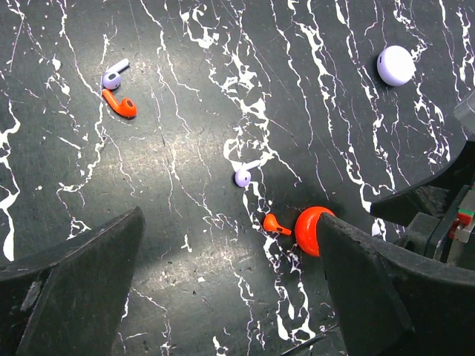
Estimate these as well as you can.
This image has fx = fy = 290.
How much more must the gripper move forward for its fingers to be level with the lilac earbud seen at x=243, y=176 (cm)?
roughly 9.6 cm
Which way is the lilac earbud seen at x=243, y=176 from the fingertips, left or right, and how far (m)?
0.011 m to the right
